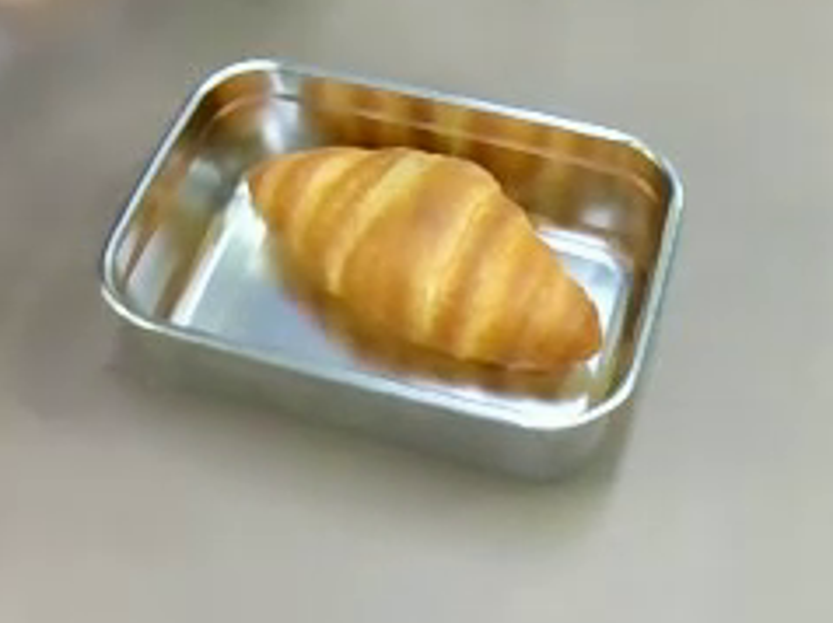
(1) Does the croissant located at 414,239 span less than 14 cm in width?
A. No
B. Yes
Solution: B.
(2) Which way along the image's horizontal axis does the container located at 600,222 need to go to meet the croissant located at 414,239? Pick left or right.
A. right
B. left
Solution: B.
